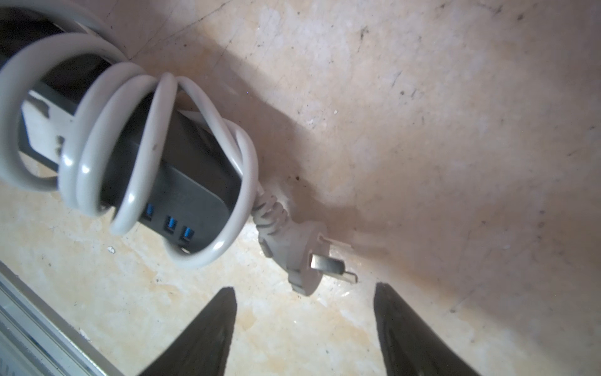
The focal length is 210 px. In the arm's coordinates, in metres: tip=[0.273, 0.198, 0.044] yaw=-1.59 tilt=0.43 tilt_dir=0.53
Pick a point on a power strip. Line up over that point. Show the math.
Power strip: at (195, 169)
Going straight down, the gripper lands at: (309, 290)
Error right in the picture: about -0.048 m
Error up in the picture: about 0.057 m
Picture right, in the arm's axes = (cos(yaw), sin(yaw)) = (cos(-1.59), sin(-1.59)) = (-0.019, -1.000)
Picture up, in the arm's axes = (-sin(yaw), cos(yaw)) = (1.000, -0.019)
Move = error right * picture right + error up * picture up = -0.048 * (-0.019, -1.000) + 0.057 * (1.000, -0.019) = (0.058, 0.047) m
Target = tip + move = (0.273, 0.198) + (0.058, 0.047) = (0.331, 0.245) m
Length of the move = sqrt(0.058^2 + 0.047^2) = 0.075 m
Lined up before moving (within 0.02 m)? 0.075 >= 0.02, so no
